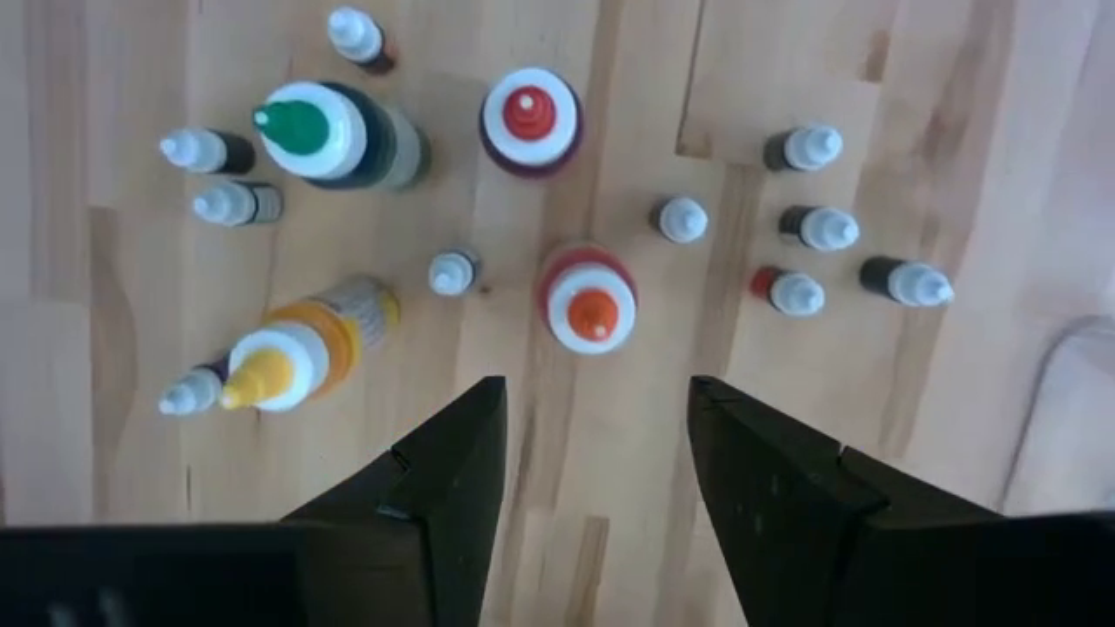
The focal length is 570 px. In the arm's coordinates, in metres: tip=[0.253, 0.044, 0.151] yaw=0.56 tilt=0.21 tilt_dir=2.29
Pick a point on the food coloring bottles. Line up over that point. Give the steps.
Food coloring bottles: pixel (591, 300)
Spot straight below the gripper: (596, 343)
Offset right in the image ~ -0.001 m
Offset up in the image ~ 0.013 m
Image right, in the arm's axes = (cos(yaw), sin(yaw)) = (cos(0.56), sin(0.56)) = (0.847, 0.531)
Image up, in the arm's axes = (-sin(yaw), cos(yaw)) = (-0.531, 0.847)
Move = offset right * image right + offset up * image up = -0.001 * (0.847, 0.531) + 0.013 * (-0.531, 0.847) = (-0.008, 0.010) m
New position = tip + move = (0.253, 0.044) + (-0.008, 0.010) = (0.245, 0.054) m
Distance to move = sqrt((-0.008)**2 + 0.010**2) = 0.013 m
Lined up to begin with (within 0.02 m)? 0.013 < 0.02, so yes
